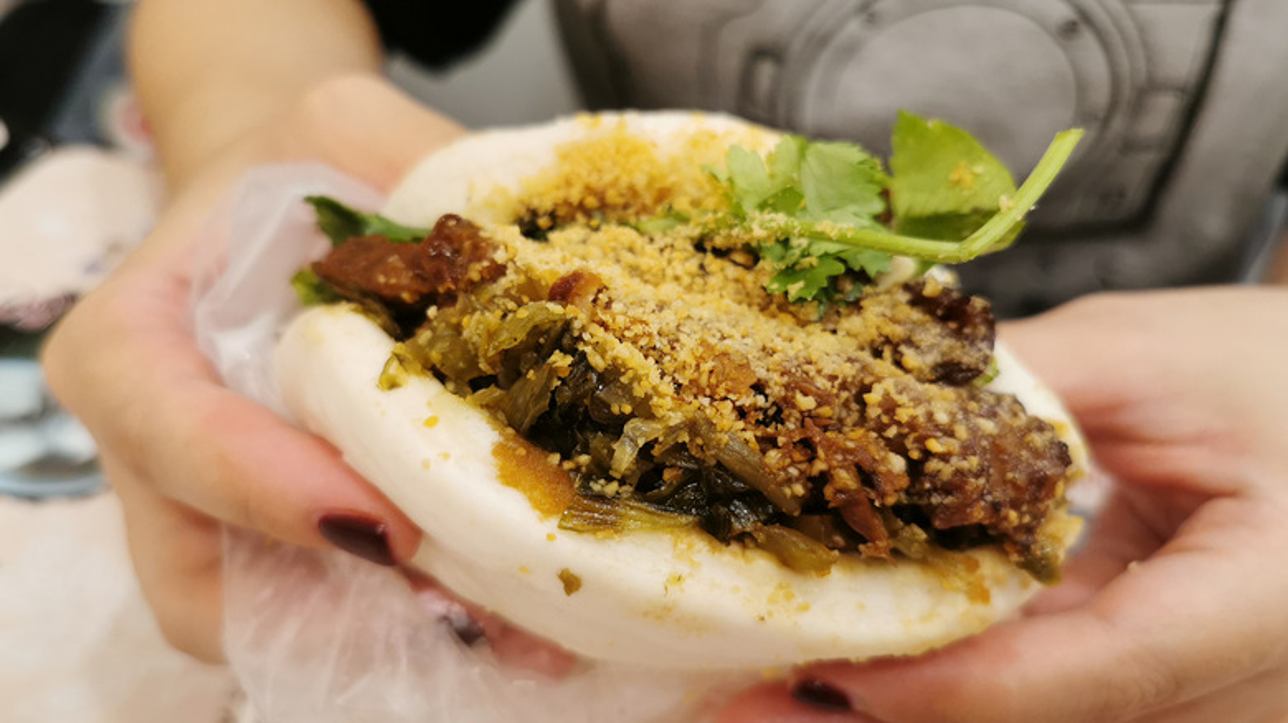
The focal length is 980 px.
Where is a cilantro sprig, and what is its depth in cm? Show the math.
Position in the image: (856, 212)
Endpoints: (697, 222), (1054, 179)
Size in the image = √((1054 − 697)² + (222 − 179)²) = 360 px
Physical size ≈ 5.0 cm
Distance from the camera = focal length × physical size ÷ size in the image = 980 × 5.0 ÷ 360 = 13.6 cm
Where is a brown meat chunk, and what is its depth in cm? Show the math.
Position in the image: (411, 266)
Endpoints: (319, 276), (492, 256)
Size in the image = √((492 − 319)² + (276 − 256)²) = 174 px
Physical size ≈ 2.4 cm
Distance from the camera = focal length × physical size ÷ size in the image = 980 × 2.4 ÷ 174 = 13.5 cm
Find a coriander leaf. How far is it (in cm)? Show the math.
Position in the image: (943, 180)
Endpoints: (894, 131), (984, 220)
Size in the image = √((984 − 894)² + (220 − 131)²) = 127 px
Physical size ≈ 1.8 cm
Distance from the camera = focal length × physical size ÷ size in the image = 980 × 1.8 ÷ 127 = 13.9 cm
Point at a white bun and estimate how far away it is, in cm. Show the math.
Position in the image: (608, 570)
Endpoints: (291, 326), (925, 649)
Size in the image = √((925 − 291)² + (649 − 326)²) = 712 px
Physical size ≈ 9.2 cm
Distance from the camera = focal length × physical size ÷ size in the image = 980 × 9.2 ÷ 712 = 12.7 cm
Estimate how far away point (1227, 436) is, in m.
0.161
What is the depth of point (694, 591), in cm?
12.2
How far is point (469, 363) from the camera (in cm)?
12.7
